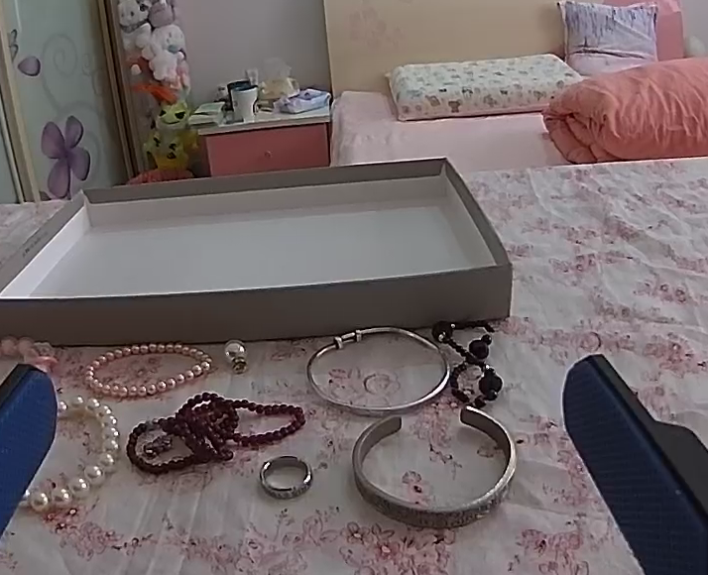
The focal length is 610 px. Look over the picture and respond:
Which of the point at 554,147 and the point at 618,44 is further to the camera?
the point at 618,44

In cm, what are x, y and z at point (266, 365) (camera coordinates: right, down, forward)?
(-4.6, 4.2, 32.5)

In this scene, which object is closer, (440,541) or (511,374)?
(440,541)

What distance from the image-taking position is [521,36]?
2.173 metres

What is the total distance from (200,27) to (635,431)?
8.073ft

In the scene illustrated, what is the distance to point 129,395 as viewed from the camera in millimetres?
304

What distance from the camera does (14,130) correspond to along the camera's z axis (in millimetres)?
1526

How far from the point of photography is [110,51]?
218.5cm

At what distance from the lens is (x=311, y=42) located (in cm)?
225.8

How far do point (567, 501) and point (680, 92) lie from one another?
4.106 ft

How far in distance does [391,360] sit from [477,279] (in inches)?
2.52

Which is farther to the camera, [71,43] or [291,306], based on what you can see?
[71,43]

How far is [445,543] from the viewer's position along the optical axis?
0.705 ft

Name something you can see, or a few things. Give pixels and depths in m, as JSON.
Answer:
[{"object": "empty tray", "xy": [254, 310], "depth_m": 0.333}]

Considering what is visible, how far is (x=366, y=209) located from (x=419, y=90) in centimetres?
151.7

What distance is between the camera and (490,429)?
261mm

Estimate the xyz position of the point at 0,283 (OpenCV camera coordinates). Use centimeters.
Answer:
(-23.9, 0.4, 36.8)

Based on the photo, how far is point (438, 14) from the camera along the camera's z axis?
2141 mm
